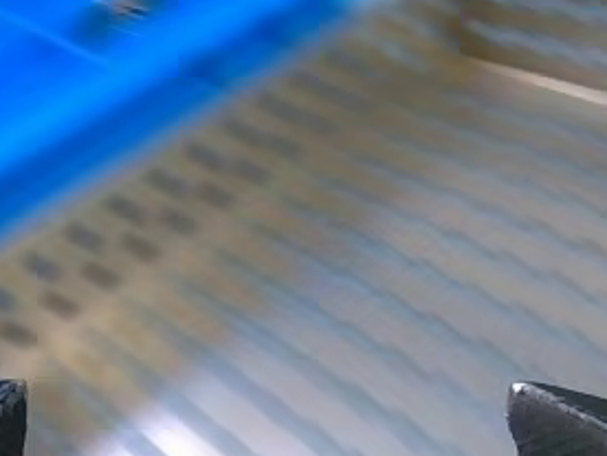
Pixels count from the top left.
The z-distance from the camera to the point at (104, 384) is 22 cm.
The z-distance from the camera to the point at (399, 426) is 20 cm.
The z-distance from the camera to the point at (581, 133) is 28 cm.
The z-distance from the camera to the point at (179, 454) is 20 cm.
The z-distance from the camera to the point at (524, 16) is 30 cm.
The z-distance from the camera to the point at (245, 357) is 23 cm.
